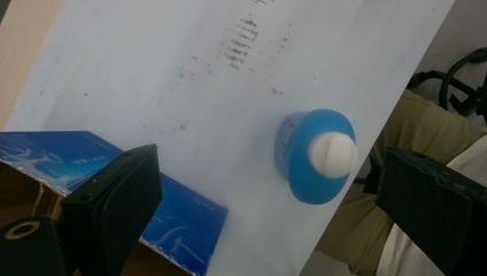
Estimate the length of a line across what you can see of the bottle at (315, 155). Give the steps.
True span: about 8.0 cm
Opposite edges: (315, 109), (315, 204)
Span in pixels = 204 - 109 = 95 px
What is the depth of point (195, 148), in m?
0.369
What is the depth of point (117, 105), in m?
0.370
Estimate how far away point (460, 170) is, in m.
0.442
